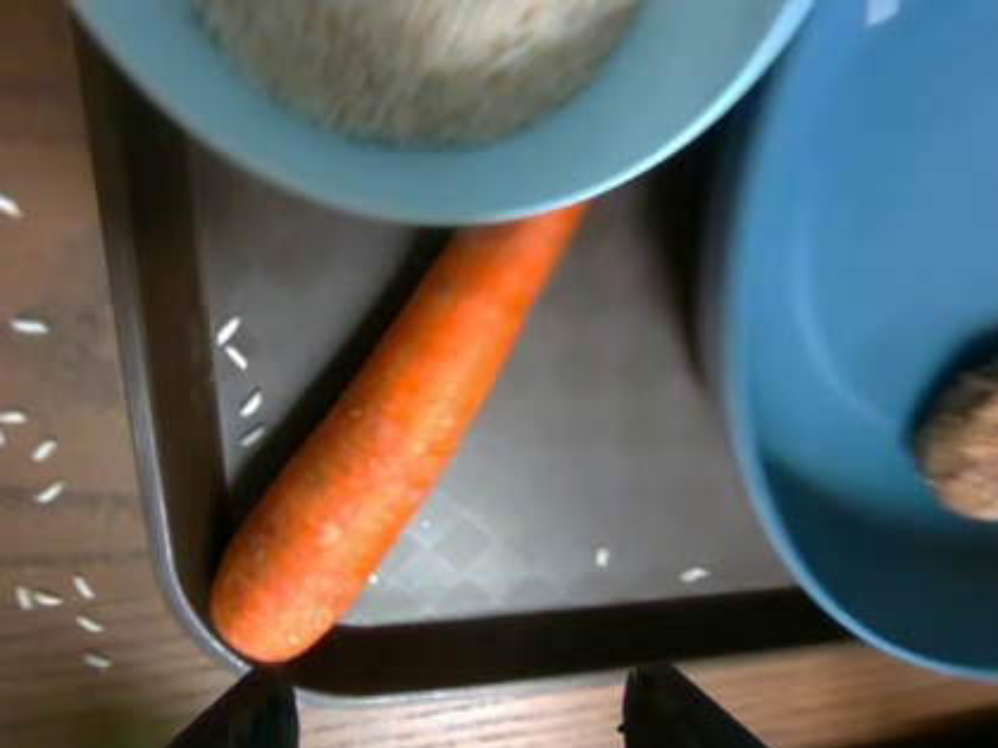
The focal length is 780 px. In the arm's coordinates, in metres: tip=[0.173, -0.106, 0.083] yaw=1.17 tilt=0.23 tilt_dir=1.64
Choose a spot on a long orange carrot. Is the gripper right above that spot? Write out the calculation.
Long orange carrot: at (310, 544)
Going straight down, the gripper lands at: (389, 474)
Gap right in the image ≈ -0.018 m
Gap up in the image ≈ -0.015 m
Image right, in the arm's axes = (cos(yaw), sin(yaw)) = (cos(1.17), sin(1.17)) = (0.390, 0.921)
Image up, in the arm's axes = (-sin(yaw), cos(yaw)) = (-0.921, 0.390)
Move = gap right * image right + gap up * image up = -0.018 * (0.390, 0.921) + (-0.015) * (-0.921, 0.390) = (0.007, -0.022) m
Goal = tip + move = (0.173, -0.106) + (0.007, -0.022) = (0.180, -0.128) m
Distance to move = sqrt(0.007^2 + (-0.022)^2) = 0.023 m
Lined up (within 0.02 m)? 0.023 >= 0.02, so no
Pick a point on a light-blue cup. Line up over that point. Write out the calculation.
Light-blue cup: at (699, 51)
Going straight down, the gripper lands at: (389, 474)
Gap right in the image ≈ 0.051 m
Gap up in the image ≈ 0.079 m
Image right, in the arm's axes = (cos(yaw), sin(yaw)) = (cos(1.17), sin(1.17)) = (0.390, 0.921)
Image up, in the arm's axes = (-sin(yaw), cos(yaw)) = (-0.921, 0.390)
Move = gap right * image right + gap up * image up = 0.051 * (0.390, 0.921) + 0.079 * (-0.921, 0.390) = (-0.053, 0.078) m
Goal = tip + move = (0.173, -0.106) + (-0.053, 0.078) = (0.120, -0.028) m
Distance to move = sqrt((-0.053)^2 + 0.078^2) = 0.094 m
Lined up to begin with (within 0.02 m)? 0.094 >= 0.02, so no
